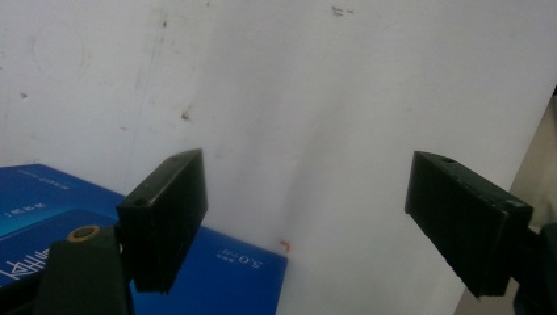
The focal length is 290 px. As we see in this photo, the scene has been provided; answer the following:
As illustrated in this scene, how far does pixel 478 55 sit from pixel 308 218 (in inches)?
6.82

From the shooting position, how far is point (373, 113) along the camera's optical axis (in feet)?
0.709

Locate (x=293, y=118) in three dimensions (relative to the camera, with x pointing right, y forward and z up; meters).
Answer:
(0.011, 0.225, 0.031)

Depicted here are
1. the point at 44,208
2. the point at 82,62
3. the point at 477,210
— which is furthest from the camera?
the point at 82,62

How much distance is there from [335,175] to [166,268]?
6.63 inches

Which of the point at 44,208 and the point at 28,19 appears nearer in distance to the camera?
the point at 44,208

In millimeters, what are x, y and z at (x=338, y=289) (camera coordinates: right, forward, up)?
(49, 237, -110)

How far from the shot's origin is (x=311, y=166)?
0.227 m

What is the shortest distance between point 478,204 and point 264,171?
173 millimetres

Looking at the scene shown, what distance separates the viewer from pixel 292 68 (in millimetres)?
220

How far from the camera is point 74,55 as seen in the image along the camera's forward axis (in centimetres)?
24.3

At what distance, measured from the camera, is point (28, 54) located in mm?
249

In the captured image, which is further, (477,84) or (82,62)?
(82,62)

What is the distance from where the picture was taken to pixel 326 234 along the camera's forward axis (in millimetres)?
232

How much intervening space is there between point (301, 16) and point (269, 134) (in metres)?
0.092

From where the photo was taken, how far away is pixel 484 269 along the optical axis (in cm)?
7.0

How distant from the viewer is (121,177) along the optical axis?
0.823 ft
